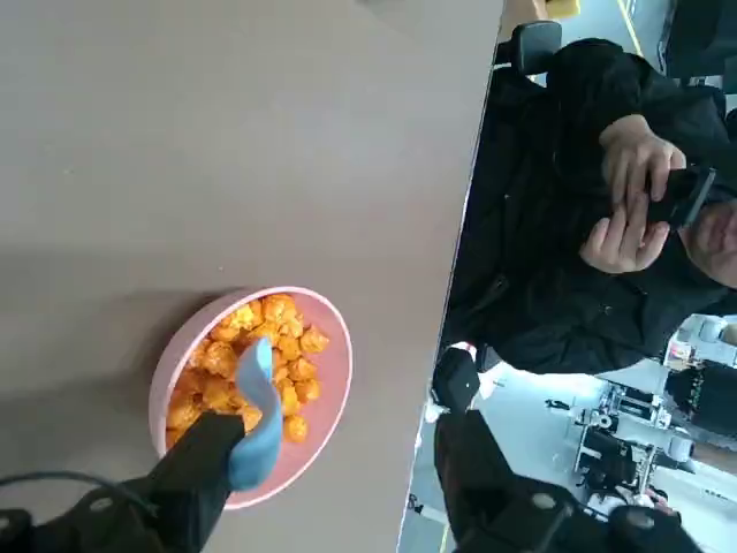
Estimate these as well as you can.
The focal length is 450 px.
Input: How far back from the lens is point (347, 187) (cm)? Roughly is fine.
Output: 36 centimeters
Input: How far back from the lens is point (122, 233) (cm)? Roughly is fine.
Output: 23 centimeters
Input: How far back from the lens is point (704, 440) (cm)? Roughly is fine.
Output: 164 centimeters
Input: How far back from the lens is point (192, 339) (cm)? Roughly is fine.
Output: 22 centimeters
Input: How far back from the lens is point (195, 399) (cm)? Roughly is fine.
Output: 25 centimeters
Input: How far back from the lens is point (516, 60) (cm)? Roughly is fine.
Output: 78 centimeters
